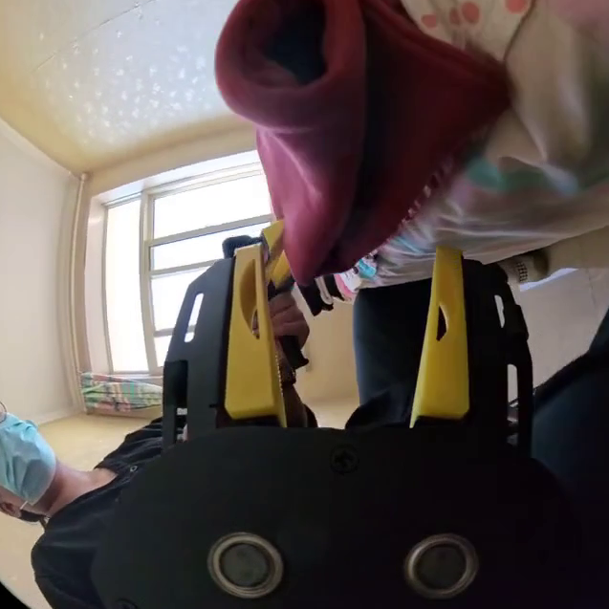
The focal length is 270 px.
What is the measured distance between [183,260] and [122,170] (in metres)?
1.164

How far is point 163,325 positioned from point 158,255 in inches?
25.54

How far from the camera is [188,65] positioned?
1.276 metres

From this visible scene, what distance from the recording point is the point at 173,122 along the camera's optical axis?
1.826 metres

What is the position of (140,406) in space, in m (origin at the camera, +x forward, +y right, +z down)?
(2.077, -1.436, 0.926)

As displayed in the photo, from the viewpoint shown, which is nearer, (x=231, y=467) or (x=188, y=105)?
(x=231, y=467)

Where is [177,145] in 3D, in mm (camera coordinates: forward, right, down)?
(2118, -1268, -1421)

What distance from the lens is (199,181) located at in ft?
7.527

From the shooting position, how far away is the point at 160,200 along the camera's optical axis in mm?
2390

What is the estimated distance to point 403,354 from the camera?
47.2 cm

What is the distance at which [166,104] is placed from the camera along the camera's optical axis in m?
1.596

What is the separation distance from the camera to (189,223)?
2339 mm

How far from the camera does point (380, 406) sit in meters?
0.446

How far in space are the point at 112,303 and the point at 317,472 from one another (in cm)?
310.7

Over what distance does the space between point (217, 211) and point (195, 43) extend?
56.12 inches

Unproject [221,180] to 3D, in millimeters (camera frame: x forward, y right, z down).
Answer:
(2310, -824, -1134)

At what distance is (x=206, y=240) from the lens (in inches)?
90.89

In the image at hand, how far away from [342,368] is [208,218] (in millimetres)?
1745

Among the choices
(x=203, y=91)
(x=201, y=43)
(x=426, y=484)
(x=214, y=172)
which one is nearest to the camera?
(x=426, y=484)

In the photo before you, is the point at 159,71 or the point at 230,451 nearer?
the point at 230,451

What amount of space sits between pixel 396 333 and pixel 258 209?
6.864 feet

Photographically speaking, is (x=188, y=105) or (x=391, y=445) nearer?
(x=391, y=445)

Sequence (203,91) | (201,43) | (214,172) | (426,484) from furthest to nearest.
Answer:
(214,172) → (203,91) → (201,43) → (426,484)
